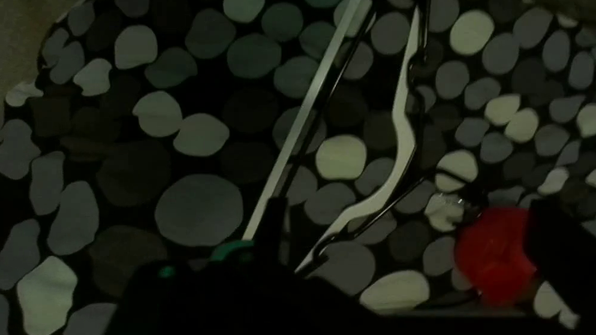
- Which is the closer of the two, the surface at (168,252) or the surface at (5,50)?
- The surface at (168,252).
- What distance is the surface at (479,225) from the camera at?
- About 51.4 cm.
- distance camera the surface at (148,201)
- About 46.8 cm.
